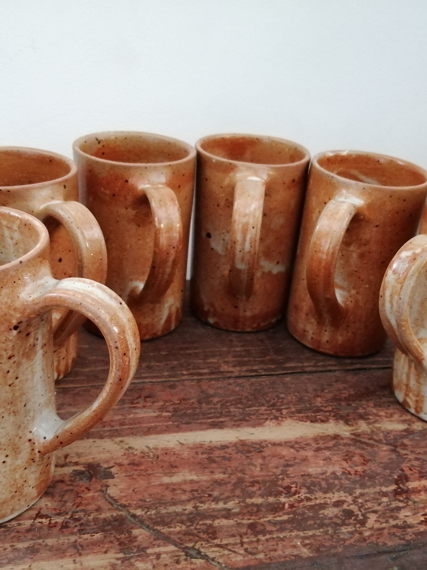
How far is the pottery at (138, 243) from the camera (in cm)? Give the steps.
Edge pixels: (143, 132), (143, 340)
True size ≈ 14.0 cm
Size in pixels = 340 - 132 = 208 px
Focal length ≈ 570 px
Distance from the camera = focal length · true size / size in pixels = 570 · 14.0 / 208 = 38.4 cm
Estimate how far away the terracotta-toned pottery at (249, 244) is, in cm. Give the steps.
Edge pixels: (253, 135), (246, 331)
True size ≈ 14.0 cm
Size in pixels = √((253 - 246)² + (331 - 135)²) = 196 px
Distance from the camera = focal length · true size / size in pixels = 570 · 14.0 / 196 = 40.7 cm
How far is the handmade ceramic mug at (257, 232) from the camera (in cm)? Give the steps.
Edge pixels: (253, 134), (242, 331)
True size ≈ 14.1 cm
Size in pixels = √((253 - 242)² + (331 - 134)²) = 197 px
Distance from the camera = focal length · true size / size in pixels = 570 · 14.1 / 197 = 40.8 cm
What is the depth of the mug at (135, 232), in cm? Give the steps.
Edge pixels: (152, 133), (142, 339)
True size ≈ 13.9 cm
Size in pixels = √((152 - 142)² + (339 - 133)²) = 206 px
Distance from the camera = focal length · true size / size in pixels = 570 · 13.9 / 206 = 38.5 cm
